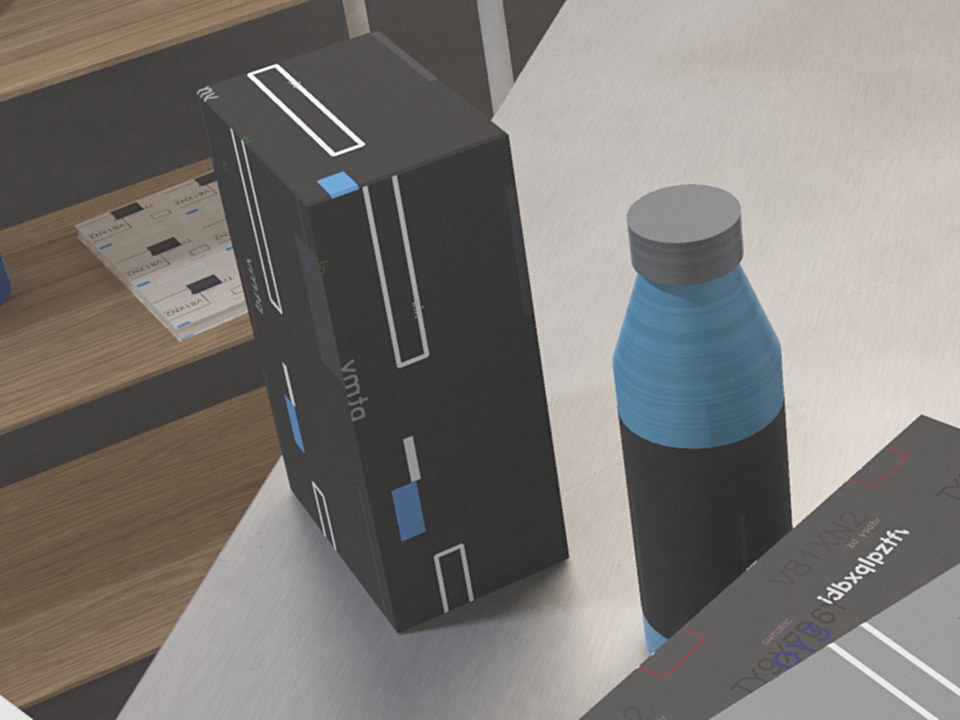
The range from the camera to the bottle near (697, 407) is 53.0 centimeters.
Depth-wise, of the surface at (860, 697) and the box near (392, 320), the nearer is the surface at (860, 697).
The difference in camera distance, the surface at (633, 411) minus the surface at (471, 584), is -8.7 centimeters.
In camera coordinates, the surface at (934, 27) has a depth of 92.1 centimeters.
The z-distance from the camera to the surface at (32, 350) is 161.3 centimeters.
